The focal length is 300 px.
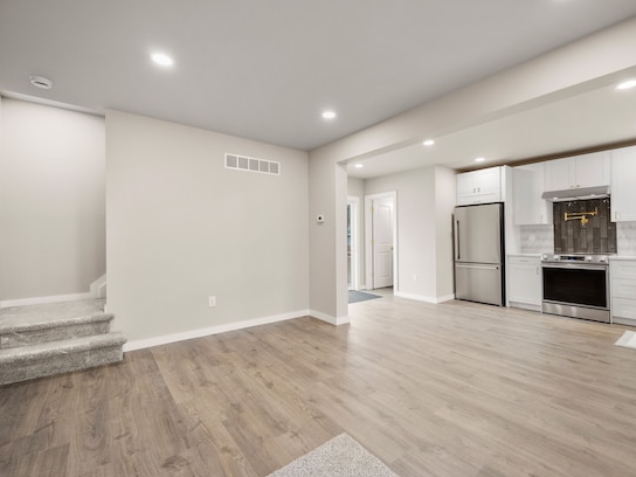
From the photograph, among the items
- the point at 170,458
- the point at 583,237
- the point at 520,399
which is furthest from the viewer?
the point at 583,237

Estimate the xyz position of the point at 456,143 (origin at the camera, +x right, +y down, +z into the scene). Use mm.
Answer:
(2017, -1387, 4303)

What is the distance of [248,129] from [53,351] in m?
3.04

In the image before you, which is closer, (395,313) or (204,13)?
(204,13)

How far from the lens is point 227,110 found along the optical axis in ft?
10.6

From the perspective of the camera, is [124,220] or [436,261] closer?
[124,220]

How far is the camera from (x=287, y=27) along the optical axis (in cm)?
195

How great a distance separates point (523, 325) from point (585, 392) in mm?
1934

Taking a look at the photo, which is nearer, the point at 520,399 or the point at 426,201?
the point at 520,399

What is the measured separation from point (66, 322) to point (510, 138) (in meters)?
5.73

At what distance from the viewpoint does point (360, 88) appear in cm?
273

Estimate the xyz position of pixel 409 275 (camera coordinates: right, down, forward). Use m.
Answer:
(1.88, 0.75, 6.09)

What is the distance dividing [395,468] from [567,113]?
392 cm

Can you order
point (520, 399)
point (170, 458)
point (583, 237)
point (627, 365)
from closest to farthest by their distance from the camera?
point (170, 458) → point (520, 399) → point (627, 365) → point (583, 237)

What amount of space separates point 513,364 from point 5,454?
3.85 m

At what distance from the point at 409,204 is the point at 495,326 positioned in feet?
9.35

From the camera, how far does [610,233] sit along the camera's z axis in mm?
4551

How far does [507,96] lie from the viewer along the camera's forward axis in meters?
2.40

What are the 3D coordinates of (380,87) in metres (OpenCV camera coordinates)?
(0.57, -1.38, 2.71)

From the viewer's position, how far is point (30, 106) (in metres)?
3.65

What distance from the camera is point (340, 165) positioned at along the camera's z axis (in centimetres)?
430

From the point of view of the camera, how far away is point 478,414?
2053mm

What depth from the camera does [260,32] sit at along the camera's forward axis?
6.54 ft
